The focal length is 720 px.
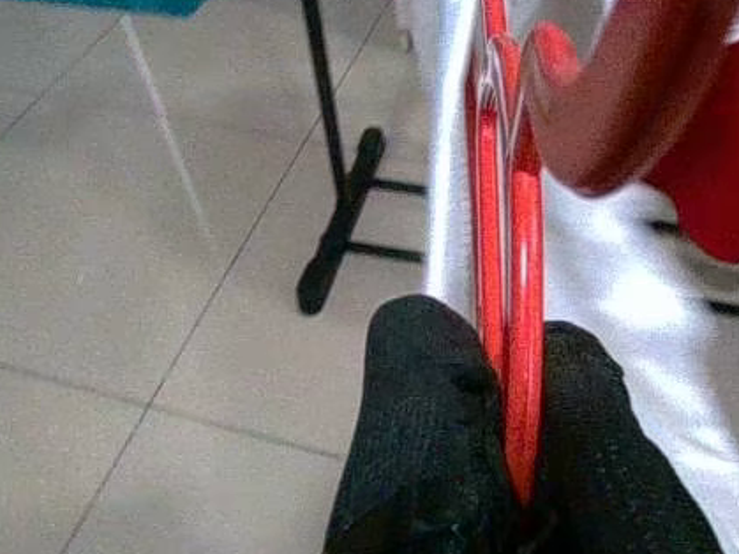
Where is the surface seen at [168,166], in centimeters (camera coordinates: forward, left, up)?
(122.0, 33.5, 18.5)

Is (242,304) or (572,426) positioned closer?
(572,426)

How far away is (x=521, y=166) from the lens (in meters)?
0.075

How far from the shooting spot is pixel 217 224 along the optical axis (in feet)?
3.696

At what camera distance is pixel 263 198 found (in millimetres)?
1154

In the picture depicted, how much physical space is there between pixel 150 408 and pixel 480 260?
0.908 meters

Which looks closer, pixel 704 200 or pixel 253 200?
pixel 704 200

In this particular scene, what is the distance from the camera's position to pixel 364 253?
3.498 feet

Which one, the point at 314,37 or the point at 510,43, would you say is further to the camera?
the point at 314,37

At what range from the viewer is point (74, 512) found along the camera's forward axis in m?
0.864

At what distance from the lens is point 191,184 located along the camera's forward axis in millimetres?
1188

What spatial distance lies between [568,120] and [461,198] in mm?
52

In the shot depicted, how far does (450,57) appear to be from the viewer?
0.394 feet

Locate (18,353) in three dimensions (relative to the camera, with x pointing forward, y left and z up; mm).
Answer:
(1009, 476, -104)

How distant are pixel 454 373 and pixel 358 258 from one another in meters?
0.991

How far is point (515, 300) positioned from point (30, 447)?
97.3 centimetres

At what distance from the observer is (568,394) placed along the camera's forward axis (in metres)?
0.071

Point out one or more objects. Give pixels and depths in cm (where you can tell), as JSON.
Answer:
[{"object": "hook", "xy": [664, 18], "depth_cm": 4.7}, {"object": "red hanger", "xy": [503, 196]}]
